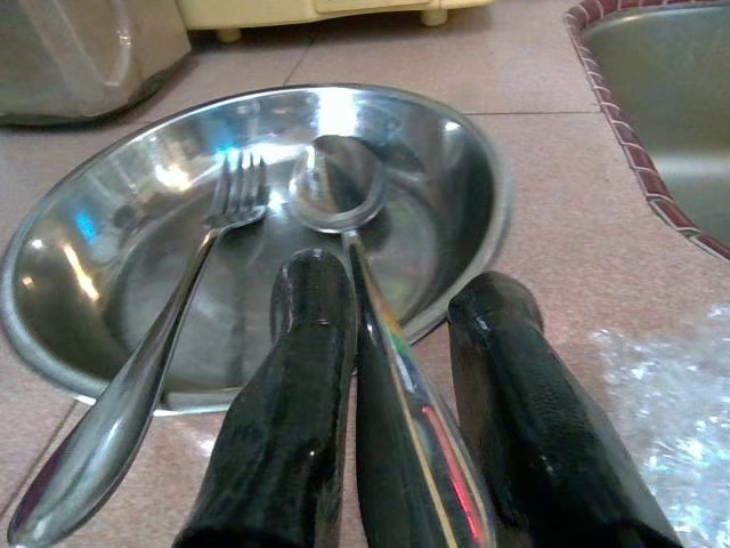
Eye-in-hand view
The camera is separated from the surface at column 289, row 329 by 7.8 cm.
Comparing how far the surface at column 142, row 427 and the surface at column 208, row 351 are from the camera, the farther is the surface at column 208, row 351.
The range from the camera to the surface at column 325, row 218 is 18.6 cm.
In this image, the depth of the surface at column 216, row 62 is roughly 32.9 cm.
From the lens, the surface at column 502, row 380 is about 6.9 cm away.
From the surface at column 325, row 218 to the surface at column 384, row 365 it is 11.4 cm.
